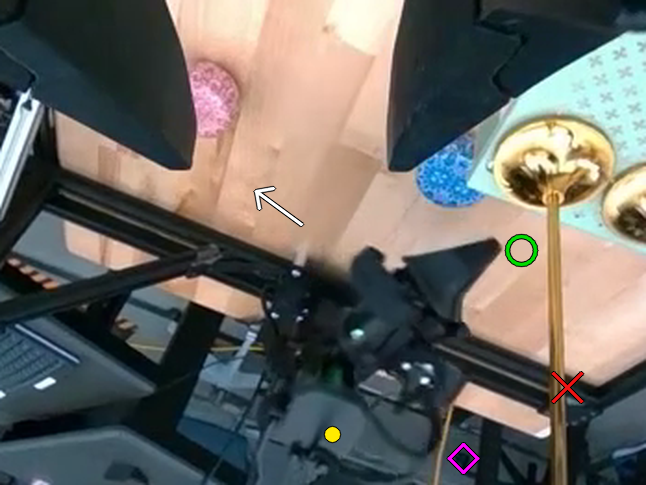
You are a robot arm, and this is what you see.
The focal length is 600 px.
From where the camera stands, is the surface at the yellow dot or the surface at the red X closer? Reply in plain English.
The surface at the yellow dot, by the look of it.
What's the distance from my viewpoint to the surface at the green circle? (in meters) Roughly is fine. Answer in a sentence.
The depth is 0.61m.
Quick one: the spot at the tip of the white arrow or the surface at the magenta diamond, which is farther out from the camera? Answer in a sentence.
The surface at the magenta diamond is deeper.
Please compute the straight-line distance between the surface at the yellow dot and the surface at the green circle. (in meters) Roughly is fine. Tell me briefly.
0.28m or so.
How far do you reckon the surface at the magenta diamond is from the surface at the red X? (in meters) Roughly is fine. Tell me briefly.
About 2.48m.
